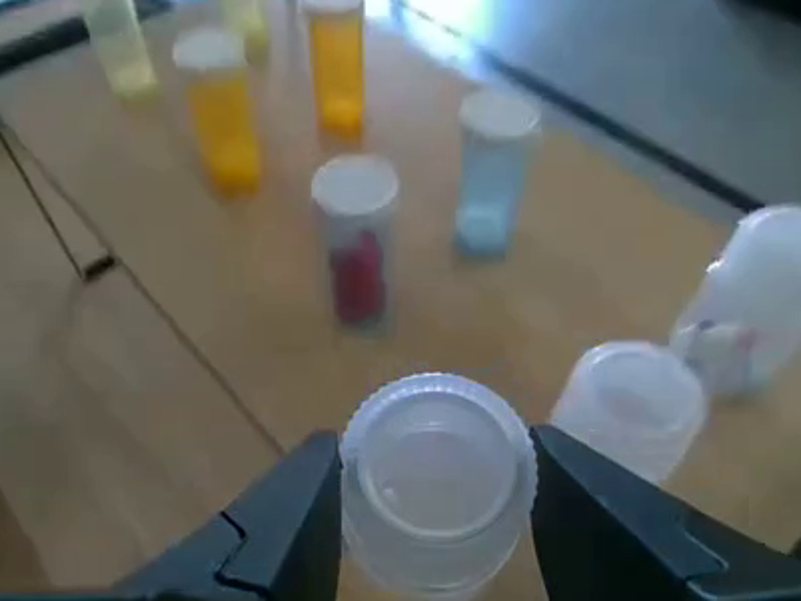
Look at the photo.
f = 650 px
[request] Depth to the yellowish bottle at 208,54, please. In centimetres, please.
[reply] 23.7
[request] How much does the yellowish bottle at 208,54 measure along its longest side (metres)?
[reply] 0.067
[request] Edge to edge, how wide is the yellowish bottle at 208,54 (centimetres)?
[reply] 2.4
